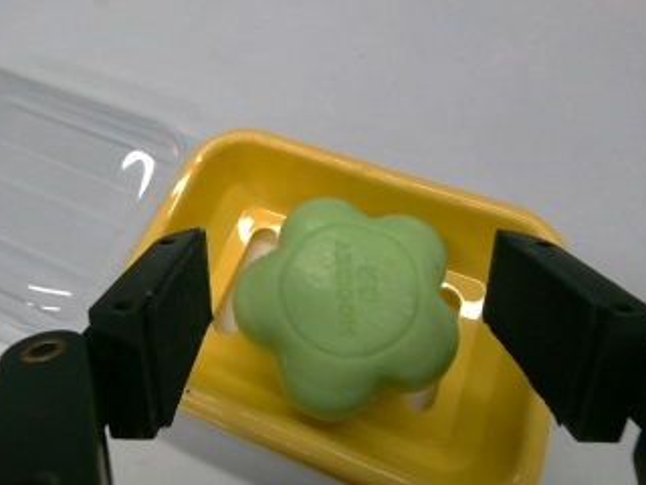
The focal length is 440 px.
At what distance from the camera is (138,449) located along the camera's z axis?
0.482ft

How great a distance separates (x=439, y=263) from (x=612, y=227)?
97 mm

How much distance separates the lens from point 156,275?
2.99 inches

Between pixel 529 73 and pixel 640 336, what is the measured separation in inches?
7.02

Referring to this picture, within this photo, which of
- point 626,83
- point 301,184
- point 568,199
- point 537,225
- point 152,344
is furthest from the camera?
point 626,83

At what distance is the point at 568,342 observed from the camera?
0.075m

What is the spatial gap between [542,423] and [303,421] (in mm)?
63

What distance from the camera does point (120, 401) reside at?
6.8 centimetres

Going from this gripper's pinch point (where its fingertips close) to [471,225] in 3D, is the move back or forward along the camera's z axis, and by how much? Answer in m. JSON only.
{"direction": "forward", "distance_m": 0.035}

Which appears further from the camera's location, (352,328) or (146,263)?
(352,328)

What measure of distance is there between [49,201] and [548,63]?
9.38 inches

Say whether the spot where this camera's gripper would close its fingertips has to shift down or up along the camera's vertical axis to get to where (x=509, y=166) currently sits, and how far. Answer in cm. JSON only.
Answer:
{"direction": "up", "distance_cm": 3.9}

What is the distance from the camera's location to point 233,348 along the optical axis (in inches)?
5.77

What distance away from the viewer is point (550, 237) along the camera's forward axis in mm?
137

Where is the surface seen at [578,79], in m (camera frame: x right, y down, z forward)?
(0.120, -0.076, 0.208)

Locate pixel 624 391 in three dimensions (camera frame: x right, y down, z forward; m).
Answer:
(0.047, 0.023, 0.070)

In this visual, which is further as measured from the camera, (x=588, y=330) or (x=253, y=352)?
(x=253, y=352)

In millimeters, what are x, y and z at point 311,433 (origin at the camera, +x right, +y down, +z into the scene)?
(-3, 50, 116)

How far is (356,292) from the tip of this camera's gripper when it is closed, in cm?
1.0

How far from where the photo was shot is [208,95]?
0.209m

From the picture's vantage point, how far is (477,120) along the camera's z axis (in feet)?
0.655

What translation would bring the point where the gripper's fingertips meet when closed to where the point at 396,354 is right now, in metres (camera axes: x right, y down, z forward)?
(0.014, 0.023, 0.002)

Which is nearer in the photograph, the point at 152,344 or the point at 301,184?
the point at 152,344

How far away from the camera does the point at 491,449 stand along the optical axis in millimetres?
125

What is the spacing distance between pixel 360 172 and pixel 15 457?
0.121 m

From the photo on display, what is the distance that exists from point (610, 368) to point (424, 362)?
52mm

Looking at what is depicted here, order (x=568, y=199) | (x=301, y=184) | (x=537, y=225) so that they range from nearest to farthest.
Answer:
1. (x=537, y=225)
2. (x=301, y=184)
3. (x=568, y=199)
